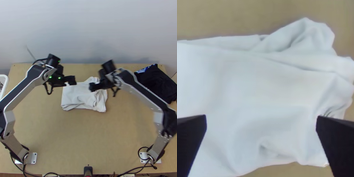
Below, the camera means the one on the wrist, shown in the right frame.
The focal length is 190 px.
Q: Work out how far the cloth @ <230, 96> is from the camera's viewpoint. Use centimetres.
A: About 23.3 centimetres.
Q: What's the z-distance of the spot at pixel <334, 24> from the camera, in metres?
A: That's 0.391 metres.
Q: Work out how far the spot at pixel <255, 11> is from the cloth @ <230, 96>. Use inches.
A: Around 6.1 inches.
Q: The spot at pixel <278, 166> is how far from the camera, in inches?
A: About 11.6 inches from the camera.
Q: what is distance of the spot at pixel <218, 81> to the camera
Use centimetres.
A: About 22.8 centimetres.
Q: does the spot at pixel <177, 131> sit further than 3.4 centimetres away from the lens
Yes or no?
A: Yes
